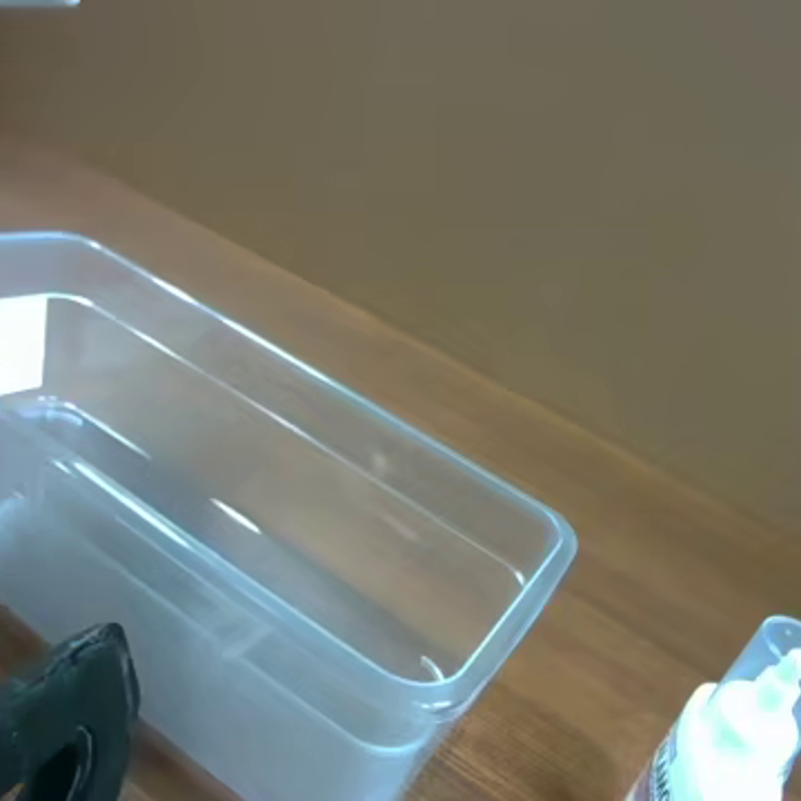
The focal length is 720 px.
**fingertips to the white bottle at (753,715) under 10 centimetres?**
no

